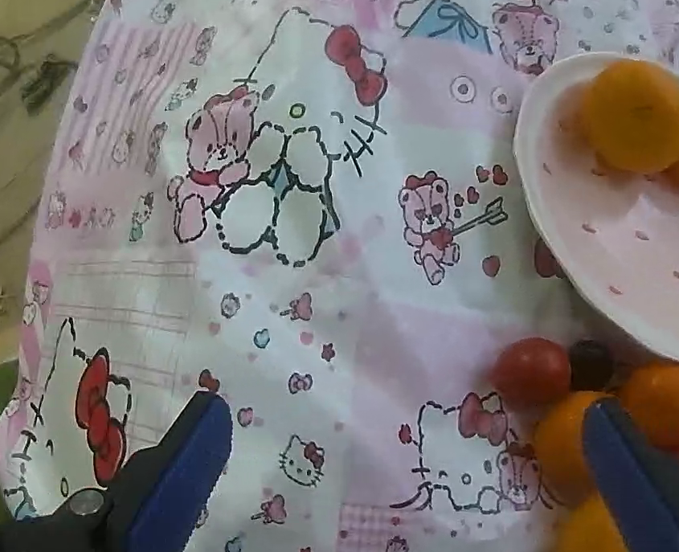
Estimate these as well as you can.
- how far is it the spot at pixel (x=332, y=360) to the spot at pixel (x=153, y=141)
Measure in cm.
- roughly 14.3 centimeters
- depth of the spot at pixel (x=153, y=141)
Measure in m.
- It's about 0.234 meters away.
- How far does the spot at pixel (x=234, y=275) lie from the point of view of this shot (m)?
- It's 0.199 meters away.
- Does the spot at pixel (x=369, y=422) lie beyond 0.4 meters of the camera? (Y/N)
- N
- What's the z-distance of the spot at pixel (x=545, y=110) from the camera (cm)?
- Looks like 23.7 centimeters.
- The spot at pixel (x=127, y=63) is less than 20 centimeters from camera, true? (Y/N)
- N
